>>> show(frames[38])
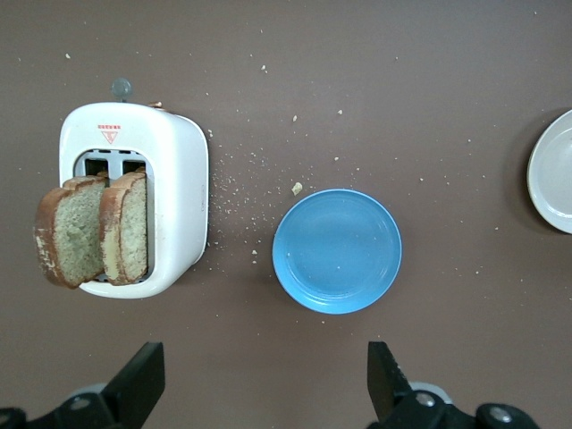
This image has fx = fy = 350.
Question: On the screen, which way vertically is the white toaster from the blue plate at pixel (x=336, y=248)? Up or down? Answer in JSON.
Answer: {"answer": "up"}

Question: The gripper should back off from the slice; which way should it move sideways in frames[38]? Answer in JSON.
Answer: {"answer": "right"}

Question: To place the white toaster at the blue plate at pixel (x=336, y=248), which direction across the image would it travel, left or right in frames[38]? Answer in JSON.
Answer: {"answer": "right"}

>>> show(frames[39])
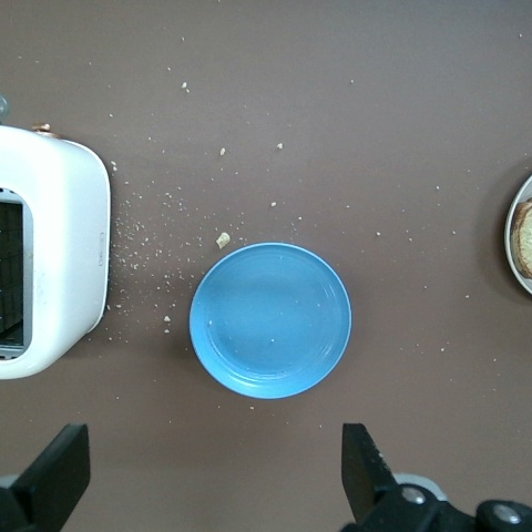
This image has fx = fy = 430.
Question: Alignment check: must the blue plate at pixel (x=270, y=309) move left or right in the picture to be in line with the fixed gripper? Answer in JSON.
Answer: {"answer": "left"}

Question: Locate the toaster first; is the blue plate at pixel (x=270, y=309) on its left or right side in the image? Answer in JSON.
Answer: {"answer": "right"}

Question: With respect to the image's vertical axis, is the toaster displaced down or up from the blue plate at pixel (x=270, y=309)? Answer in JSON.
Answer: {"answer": "up"}

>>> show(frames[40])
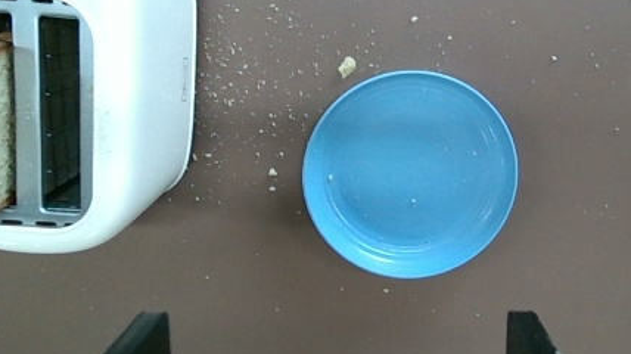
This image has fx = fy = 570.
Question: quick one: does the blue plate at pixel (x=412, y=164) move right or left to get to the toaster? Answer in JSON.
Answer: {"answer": "left"}

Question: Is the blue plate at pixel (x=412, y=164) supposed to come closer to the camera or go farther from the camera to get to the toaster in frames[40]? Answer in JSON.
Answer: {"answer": "closer"}

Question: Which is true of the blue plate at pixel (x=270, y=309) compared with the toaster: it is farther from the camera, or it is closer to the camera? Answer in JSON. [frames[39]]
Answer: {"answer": "farther"}

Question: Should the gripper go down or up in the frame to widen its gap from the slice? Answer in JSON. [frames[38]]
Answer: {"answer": "down"}

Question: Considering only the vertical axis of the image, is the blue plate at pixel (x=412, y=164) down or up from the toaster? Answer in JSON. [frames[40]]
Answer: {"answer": "down"}

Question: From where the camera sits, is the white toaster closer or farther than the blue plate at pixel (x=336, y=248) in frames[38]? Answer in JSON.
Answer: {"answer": "closer"}

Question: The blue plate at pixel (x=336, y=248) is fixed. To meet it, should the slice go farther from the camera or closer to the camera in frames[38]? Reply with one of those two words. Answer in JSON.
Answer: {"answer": "farther"}

